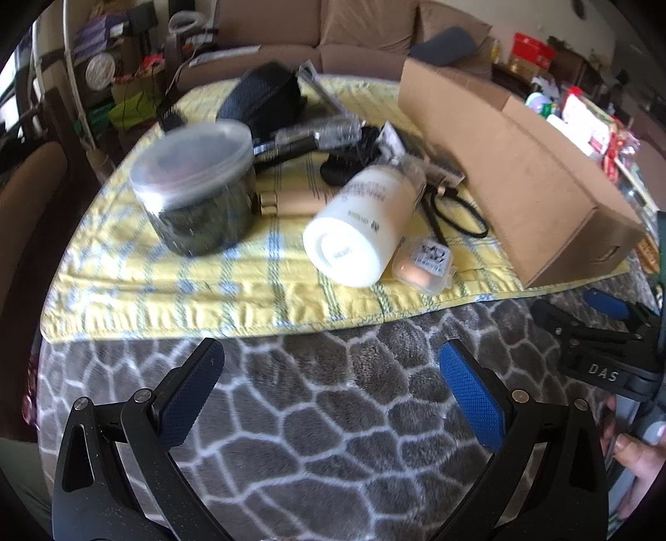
[request] How far back from the grey blanket at (316,416) is the tan tube at (287,202) along the optical axis (mm)? Leave out the unit.
[reply] 63
[request] How far back from the white bottle at (360,225) is the cardboard box at (512,175) along the optical axis (mm)? Leave out the unit.
[reply] 37
[request] How far back from the yellow checked cloth at (208,287) is the spot at pixel (333,56) along the optical axis (mm)? Leave out the unit.
[reply] 641
[request] How far back from the spot at pixel (128,236) is the spot at pixel (344,137) along the optical axis (mm)? Leave out the unit.
[reply] 44
[request] distance from the white bottle at (360,225) to the grey blanket at (316,416) (mm)? Leave out the unit.
[reply] 93
[request] How far into the scene is the spot at pixel (229,189), counting from the camera (mm)? Leave out the unit.
[reply] 132
[request] How far off is the dark pouch at (262,96) from whoever took this picture (mm)? Leave out the unit.
[reply] 186
